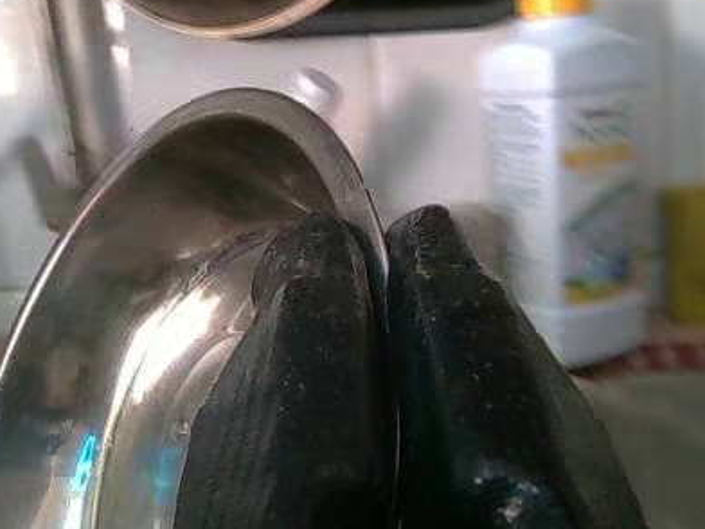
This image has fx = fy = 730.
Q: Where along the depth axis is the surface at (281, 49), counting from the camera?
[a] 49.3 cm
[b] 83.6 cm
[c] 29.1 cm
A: a
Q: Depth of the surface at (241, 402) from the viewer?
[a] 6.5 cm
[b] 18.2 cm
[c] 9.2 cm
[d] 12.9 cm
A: a
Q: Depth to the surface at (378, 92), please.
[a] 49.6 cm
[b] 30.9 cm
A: a
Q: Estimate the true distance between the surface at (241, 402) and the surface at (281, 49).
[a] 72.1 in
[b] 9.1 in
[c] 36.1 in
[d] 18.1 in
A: d
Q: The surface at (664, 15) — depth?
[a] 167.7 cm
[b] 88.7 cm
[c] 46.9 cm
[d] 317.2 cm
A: c
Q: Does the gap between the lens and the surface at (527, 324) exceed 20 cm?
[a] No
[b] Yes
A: a
